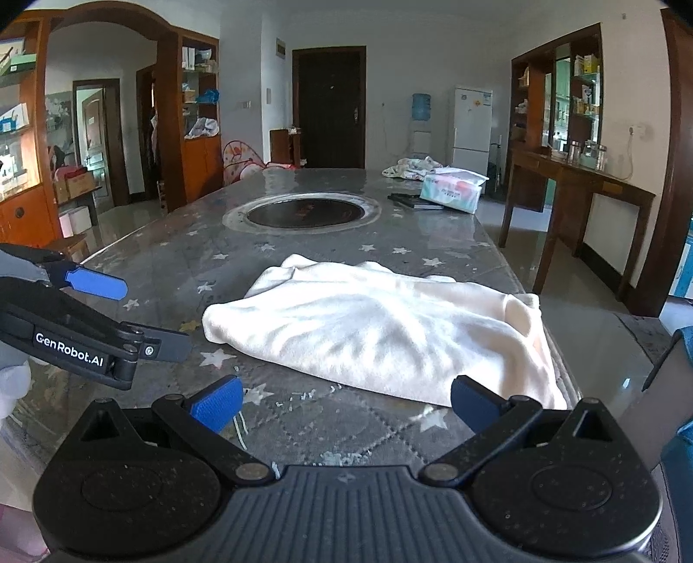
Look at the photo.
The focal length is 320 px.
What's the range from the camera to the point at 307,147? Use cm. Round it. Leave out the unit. 435
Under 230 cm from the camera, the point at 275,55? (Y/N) N.
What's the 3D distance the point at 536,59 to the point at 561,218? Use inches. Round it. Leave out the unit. 117
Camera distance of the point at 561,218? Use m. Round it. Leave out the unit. 1.42
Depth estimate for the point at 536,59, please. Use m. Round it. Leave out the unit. 2.57
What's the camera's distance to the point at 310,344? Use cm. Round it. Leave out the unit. 23
